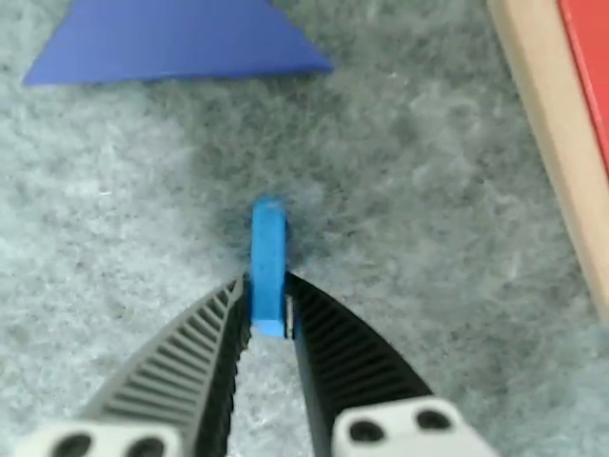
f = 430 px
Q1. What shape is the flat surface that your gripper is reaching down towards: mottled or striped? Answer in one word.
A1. Mottled

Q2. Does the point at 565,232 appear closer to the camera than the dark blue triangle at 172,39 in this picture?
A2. No

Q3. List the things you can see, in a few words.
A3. Blue block, dark blue piece, red-and-wood object, gripper fingers

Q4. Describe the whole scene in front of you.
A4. My two dark ribbed gripper fingers are around a small bright blue block above a mottled grey surface. A dark blue piece with slanted sides is partly in view at the top left. At the right edge is part of an object with a red face and a light wood-coloured border.

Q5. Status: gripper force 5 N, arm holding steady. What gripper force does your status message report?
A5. 5 N

